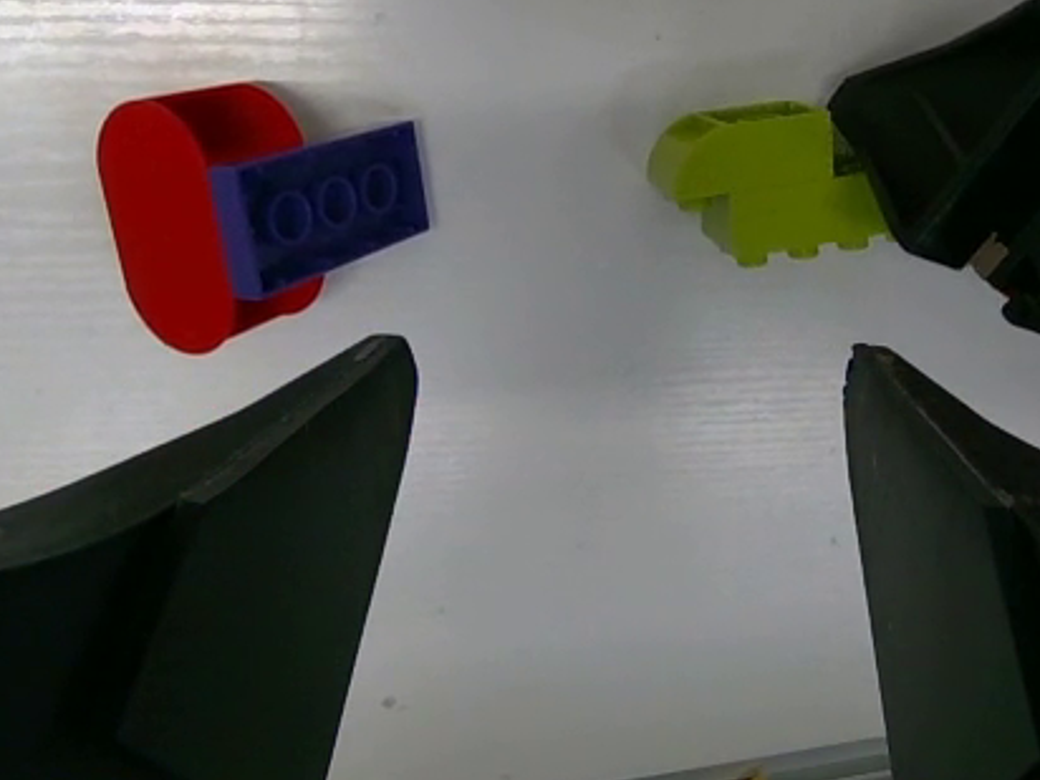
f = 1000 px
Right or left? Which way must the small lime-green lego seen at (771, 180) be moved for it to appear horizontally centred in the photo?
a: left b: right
a
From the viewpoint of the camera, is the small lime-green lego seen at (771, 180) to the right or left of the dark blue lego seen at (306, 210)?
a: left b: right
b
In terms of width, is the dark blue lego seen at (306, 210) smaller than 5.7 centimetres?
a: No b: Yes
b
